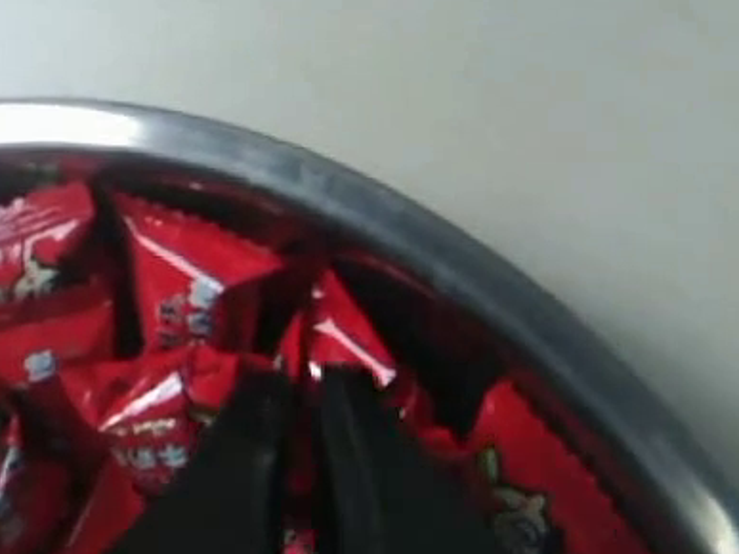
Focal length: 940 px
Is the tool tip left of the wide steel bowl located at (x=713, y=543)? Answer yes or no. yes
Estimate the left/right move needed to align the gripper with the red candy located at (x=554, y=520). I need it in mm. right by 32 millimeters
